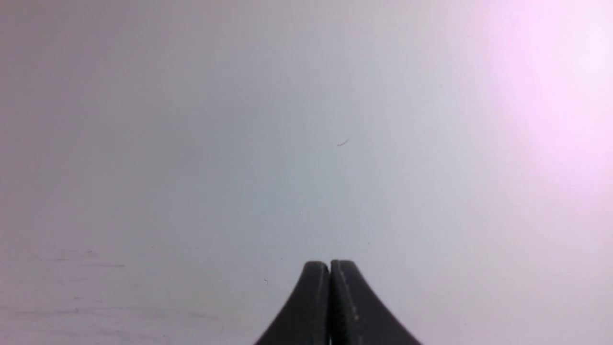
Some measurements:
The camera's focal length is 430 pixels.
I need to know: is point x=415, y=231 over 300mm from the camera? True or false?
true

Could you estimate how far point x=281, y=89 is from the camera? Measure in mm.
849mm

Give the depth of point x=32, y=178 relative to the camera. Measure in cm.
100.0cm

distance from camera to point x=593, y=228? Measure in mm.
731mm

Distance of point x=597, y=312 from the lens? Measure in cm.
74.0cm

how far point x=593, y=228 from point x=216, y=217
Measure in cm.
69.6cm

